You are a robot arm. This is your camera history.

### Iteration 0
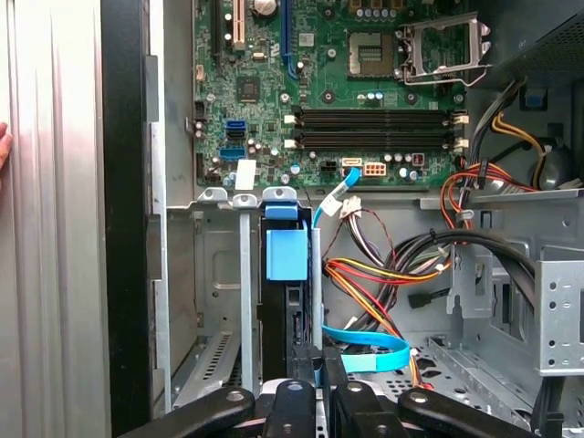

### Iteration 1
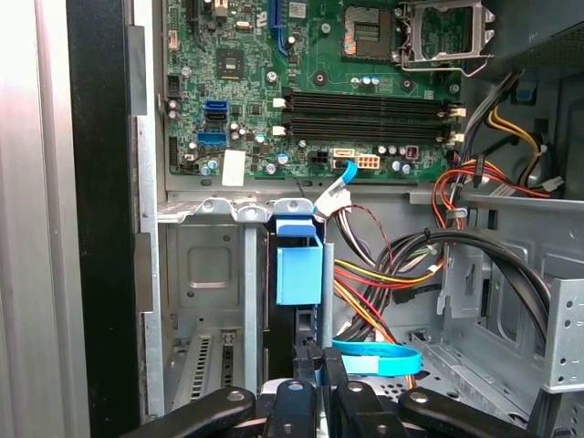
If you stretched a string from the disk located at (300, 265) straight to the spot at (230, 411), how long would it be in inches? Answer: about 2.9 inches
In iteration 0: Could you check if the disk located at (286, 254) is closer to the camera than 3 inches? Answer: no
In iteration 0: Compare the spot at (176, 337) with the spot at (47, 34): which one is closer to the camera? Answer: the spot at (176, 337)
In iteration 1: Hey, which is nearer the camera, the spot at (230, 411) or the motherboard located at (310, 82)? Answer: the spot at (230, 411)
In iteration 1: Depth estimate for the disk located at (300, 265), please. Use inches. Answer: about 6.3 inches
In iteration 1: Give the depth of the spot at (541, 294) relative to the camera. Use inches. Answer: about 8.6 inches
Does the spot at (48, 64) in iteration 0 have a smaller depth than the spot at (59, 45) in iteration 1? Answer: no
